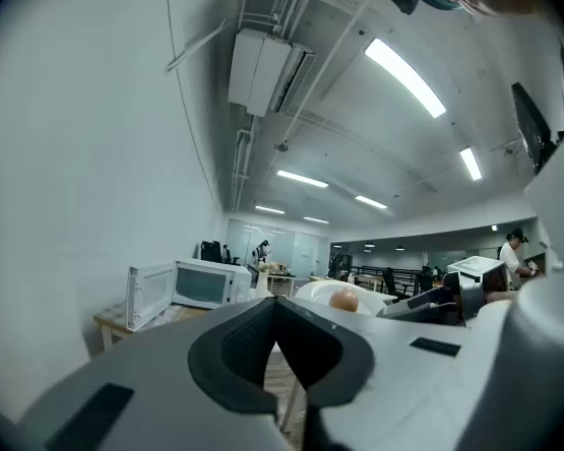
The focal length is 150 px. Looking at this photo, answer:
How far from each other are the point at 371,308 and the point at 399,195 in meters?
5.491

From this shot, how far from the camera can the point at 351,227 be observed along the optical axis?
235.70 inches

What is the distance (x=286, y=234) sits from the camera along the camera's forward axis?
5.919 metres

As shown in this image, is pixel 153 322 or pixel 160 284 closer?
pixel 153 322

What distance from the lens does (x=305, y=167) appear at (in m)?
4.008

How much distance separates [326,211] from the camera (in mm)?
6281

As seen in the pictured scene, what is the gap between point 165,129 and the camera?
0.772m

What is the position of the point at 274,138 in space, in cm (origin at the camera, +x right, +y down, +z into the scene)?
(-14.0, -193.4, 313.5)

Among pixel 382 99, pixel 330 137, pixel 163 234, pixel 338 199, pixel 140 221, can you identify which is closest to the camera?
pixel 140 221

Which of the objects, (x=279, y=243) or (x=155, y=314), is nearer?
(x=155, y=314)

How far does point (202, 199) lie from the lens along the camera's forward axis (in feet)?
7.539

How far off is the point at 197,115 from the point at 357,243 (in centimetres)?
621.3

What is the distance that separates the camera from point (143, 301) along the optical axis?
429 millimetres

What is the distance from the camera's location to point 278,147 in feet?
7.618

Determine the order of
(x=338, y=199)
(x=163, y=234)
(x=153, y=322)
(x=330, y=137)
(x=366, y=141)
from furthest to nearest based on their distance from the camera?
(x=338, y=199)
(x=330, y=137)
(x=366, y=141)
(x=163, y=234)
(x=153, y=322)

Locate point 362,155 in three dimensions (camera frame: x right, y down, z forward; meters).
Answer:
(1.845, -1.579, 3.136)

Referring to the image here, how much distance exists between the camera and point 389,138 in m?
2.325

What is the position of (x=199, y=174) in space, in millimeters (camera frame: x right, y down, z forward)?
(-1110, -701, 1855)

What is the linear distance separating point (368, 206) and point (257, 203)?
4243 mm

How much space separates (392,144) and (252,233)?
16.438 ft

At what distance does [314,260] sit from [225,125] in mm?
5297

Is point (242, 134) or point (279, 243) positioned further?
point (279, 243)

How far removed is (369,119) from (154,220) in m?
3.170
